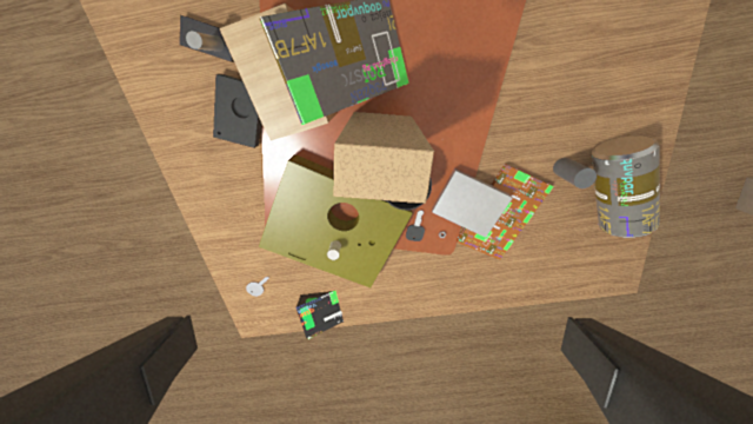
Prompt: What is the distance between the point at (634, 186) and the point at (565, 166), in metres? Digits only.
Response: 0.078

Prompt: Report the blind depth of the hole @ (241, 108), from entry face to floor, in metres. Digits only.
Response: 0.006

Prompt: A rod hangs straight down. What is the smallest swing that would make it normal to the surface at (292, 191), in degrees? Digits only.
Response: 0

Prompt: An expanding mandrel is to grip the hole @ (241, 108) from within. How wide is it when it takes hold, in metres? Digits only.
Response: 0.025

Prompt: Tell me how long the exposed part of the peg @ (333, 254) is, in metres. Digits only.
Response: 0.026

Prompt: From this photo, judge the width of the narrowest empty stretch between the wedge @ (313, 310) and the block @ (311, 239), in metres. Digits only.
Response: 0.057

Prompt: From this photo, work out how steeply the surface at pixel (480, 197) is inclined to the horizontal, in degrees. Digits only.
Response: 8

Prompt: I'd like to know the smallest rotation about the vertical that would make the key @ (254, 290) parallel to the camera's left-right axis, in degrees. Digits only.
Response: 42

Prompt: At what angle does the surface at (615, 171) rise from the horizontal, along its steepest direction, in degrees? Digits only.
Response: 48

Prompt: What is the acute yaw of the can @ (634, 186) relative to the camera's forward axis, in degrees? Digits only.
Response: 23

